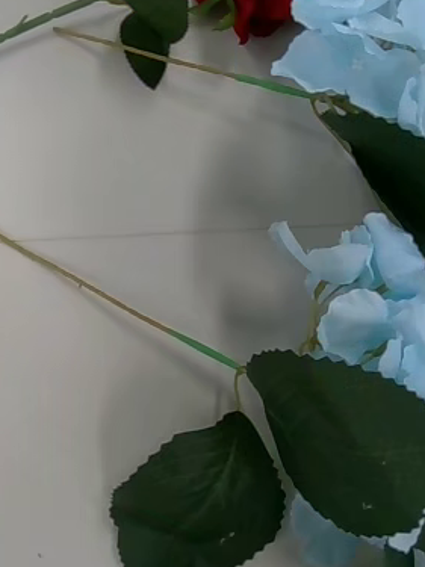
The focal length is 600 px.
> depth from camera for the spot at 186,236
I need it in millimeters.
352 millimeters or so.
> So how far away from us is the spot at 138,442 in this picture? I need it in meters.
I'd estimate 0.325 meters.
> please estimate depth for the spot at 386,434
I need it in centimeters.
Approximately 23.1 centimeters.
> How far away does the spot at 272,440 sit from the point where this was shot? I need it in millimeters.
It's about 314 millimeters away.
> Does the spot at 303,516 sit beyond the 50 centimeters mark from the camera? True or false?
False.
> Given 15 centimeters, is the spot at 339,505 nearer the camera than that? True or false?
False.
